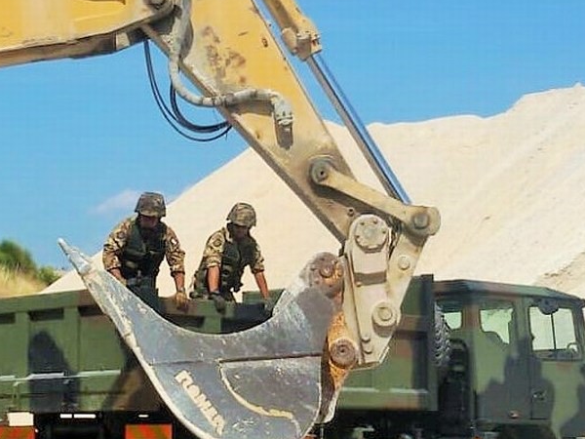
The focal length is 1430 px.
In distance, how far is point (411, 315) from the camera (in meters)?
11.9

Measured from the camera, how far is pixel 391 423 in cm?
1249

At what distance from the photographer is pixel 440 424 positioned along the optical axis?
42.3ft

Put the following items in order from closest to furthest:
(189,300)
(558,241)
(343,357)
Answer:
(343,357) → (189,300) → (558,241)

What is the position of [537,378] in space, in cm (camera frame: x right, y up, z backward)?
(225, -146, -1318)

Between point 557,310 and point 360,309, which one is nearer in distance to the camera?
point 360,309

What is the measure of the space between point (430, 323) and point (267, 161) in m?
3.24

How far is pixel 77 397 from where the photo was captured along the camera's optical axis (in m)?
10.2

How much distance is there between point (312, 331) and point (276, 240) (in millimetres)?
34147

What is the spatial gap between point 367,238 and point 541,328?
518 cm

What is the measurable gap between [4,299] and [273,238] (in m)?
31.6

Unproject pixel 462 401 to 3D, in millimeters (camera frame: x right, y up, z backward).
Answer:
(1516, -1620, -12762)

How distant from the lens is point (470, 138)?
151 feet

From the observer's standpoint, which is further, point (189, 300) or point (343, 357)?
point (189, 300)

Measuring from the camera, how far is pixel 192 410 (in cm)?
786

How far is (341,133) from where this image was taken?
3843 centimetres

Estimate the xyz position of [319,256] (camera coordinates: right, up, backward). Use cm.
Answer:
(16, -21, -839)

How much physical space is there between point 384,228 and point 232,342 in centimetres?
125

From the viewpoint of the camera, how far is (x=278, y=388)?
26.7ft

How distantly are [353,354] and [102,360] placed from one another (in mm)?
2505

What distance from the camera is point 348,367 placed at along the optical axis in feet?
27.4

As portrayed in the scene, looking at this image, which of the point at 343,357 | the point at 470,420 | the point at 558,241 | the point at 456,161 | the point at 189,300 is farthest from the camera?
the point at 456,161
